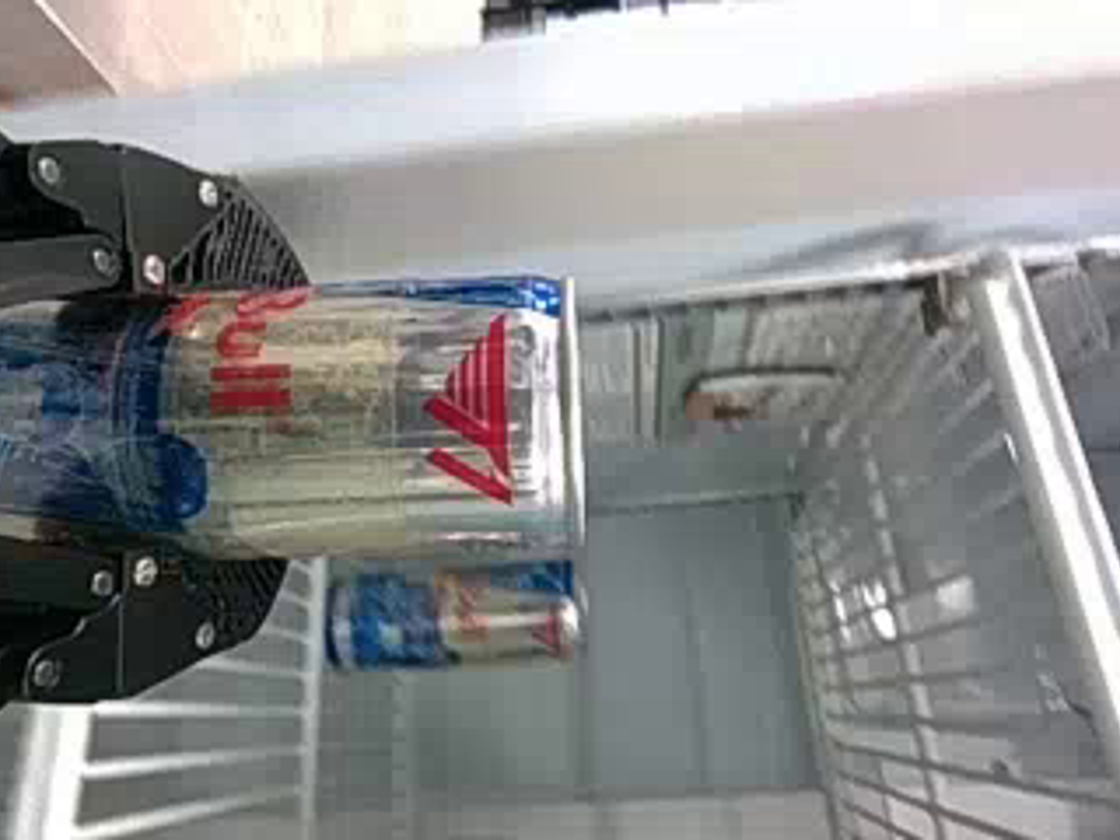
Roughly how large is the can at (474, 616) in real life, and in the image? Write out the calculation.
Actual size ~ 12.8 cm
Endpoints: (328, 627), (583, 608)
Apparent size = sqrt((583 - 328)**2 + (627 - 608)**2) = 256 px
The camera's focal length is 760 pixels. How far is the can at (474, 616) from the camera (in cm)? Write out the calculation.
Distance = focal length * actual size / apparent size = 760 * 12.8 / 256 = 38.0 cm
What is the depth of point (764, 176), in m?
0.216
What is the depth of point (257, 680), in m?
0.326
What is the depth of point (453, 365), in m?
0.128
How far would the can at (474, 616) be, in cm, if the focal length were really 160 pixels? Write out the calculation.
Distance = focal length * actual size / apparent size = 160 * 12.8 / 256 = 8.0 cm
